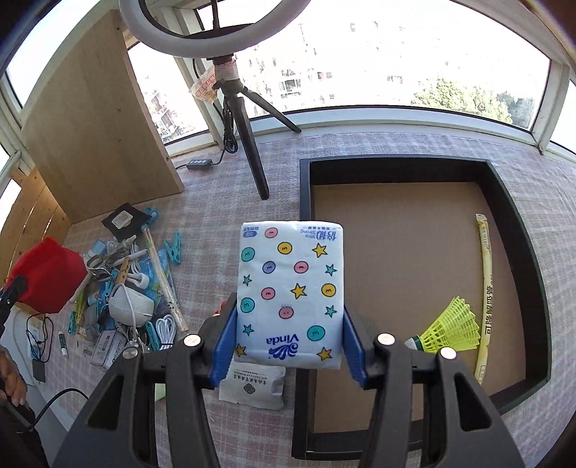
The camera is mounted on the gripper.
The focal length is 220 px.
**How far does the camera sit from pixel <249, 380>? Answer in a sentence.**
Along the camera's viewing axis, pixel <249, 380> is 0.200 m out.

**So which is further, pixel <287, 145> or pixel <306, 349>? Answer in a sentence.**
Between pixel <287, 145> and pixel <306, 349>, the more distant from the lens is pixel <287, 145>.

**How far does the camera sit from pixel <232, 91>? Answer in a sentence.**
The picture puts pixel <232, 91> at a depth of 0.256 m.

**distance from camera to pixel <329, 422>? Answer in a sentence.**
In camera coordinates, pixel <329, 422> has a depth of 0.170 m.

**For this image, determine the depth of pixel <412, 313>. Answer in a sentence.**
Seen from the camera, pixel <412, 313> lies at a depth of 0.210 m.

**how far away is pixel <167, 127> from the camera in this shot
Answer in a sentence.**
Relative to the camera, pixel <167, 127> sits at a depth of 0.431 m.

